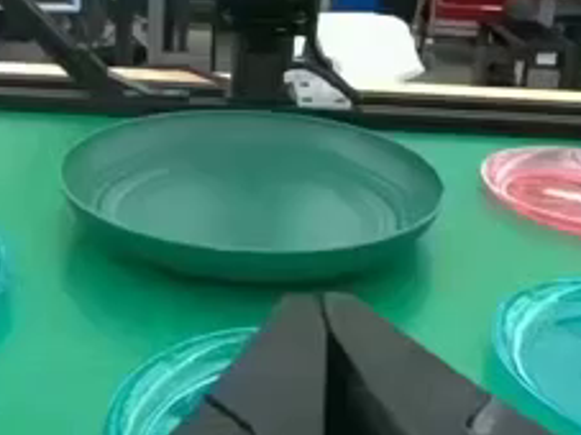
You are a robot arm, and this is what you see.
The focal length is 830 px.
(1) Depth difference? the spot at pixel (577, 131) vs. the spot at pixel (175, 362).
Solution: about 364mm
(2) Depth difference? the spot at pixel (538, 193) vs. the spot at pixel (579, 400).
Solution: about 209mm
(3) Depth difference? the spot at pixel (239, 272) vs. the spot at pixel (85, 431).
Solution: about 102mm
(4) What's the z-distance of the spot at pixel (200, 372) from the camera?
Solution: about 394mm
